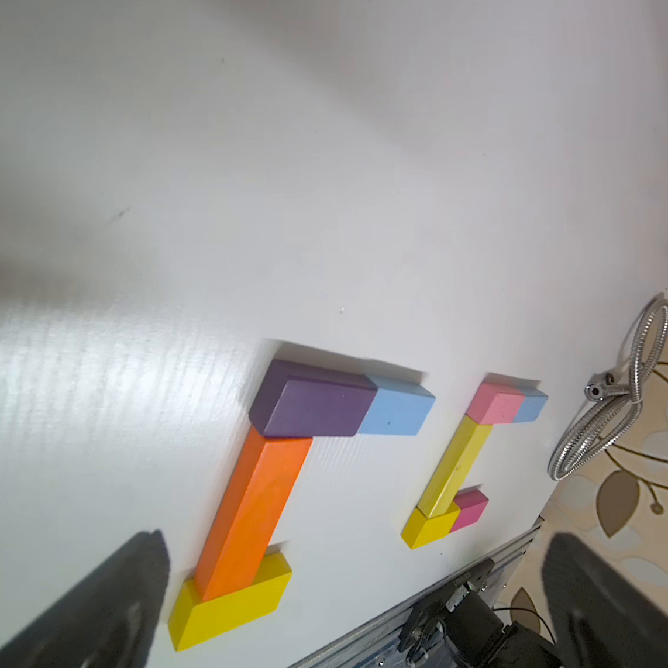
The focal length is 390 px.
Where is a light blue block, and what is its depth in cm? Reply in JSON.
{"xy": [402, 402], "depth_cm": 22.5}
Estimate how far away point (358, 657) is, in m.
0.408
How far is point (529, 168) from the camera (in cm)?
22.9
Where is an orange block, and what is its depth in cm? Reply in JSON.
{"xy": [269, 462], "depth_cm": 17.9}
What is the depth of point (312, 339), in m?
0.181
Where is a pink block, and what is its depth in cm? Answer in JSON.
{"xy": [495, 404], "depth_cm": 31.1}
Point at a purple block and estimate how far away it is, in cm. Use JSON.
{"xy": [308, 402], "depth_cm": 17.6}
